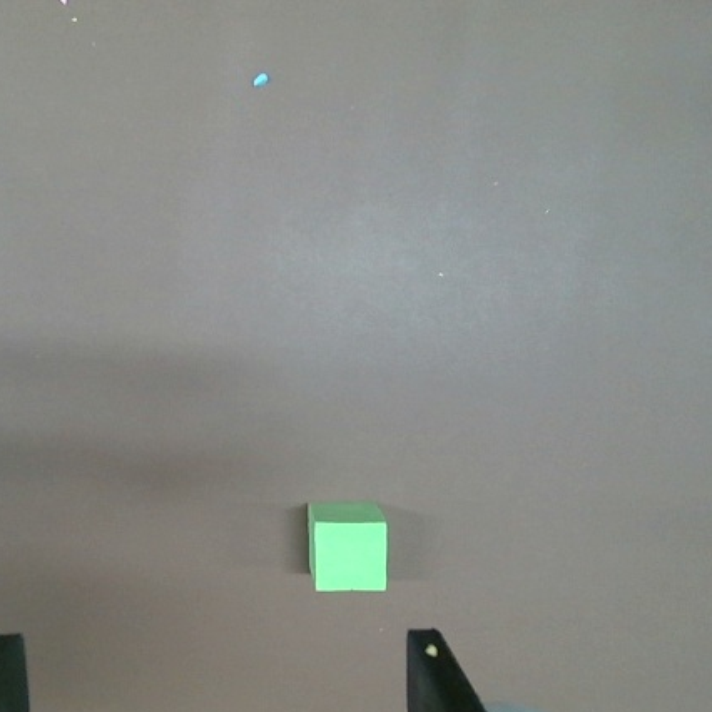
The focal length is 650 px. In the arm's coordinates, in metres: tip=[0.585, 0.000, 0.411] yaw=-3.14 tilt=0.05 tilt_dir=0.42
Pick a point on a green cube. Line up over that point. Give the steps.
Green cube: pixel (348, 534)
Where the gripper would land: (266, 407)
Gap right in the picture ≈ 0.067 m
Gap up in the picture ≈ -0.097 m
Picture right, in the arm's axes = (cos(yaw), sin(yaw)) = (cos(-3.14), sin(-3.14)) = (-1.000, -0.002)
Picture up, in the arm's axes = (-sin(yaw), cos(yaw)) = (0.002, -1.000)
Move = gap right × picture right + gap up × picture up = 0.067 × (-1.000, -0.002) + (-0.097) × (0.002, -1.000) = (-0.067, 0.097) m
Goal = tip + move = (0.585, 0.000) + (-0.067, 0.097) = (0.518, 0.097) m
Distance to move = √((-0.067)² + 0.097²) = 0.118 m
Lined up before the move (within 0.02 m)? 0.118 ≥ 0.02, so no
